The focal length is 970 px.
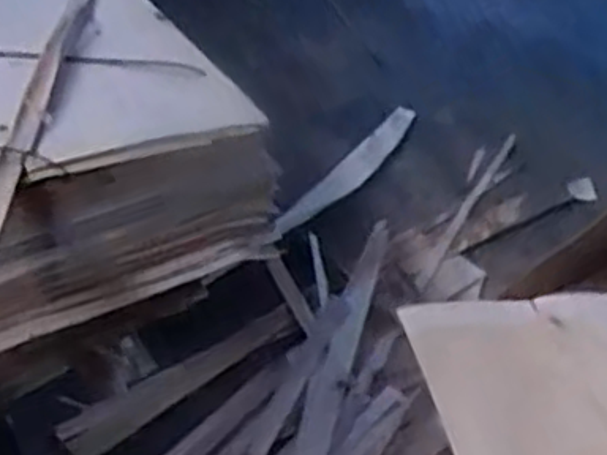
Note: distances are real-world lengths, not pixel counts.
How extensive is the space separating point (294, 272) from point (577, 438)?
1.178m

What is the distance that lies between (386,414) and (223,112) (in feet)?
2.274

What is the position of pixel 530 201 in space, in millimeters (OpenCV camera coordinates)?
(500, -58, 2160)

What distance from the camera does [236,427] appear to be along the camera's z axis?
157.8 cm

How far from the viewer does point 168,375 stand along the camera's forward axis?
1614 mm

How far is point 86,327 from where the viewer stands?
3.466 ft

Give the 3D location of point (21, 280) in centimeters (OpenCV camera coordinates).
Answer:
(-29.3, 5.5, 100.0)

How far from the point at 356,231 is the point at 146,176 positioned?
922mm

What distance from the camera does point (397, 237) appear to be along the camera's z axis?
2006 mm

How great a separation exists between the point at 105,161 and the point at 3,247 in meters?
0.157

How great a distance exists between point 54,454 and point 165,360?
293 millimetres

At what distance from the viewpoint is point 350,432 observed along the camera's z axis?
1.608m

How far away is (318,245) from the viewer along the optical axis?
191.0cm

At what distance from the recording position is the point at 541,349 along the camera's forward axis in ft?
2.469

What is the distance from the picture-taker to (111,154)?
1075 millimetres

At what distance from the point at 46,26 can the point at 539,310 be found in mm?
695

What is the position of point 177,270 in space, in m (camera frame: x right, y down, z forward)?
(-0.145, 0.050, 1.115)

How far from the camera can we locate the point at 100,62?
1161 millimetres
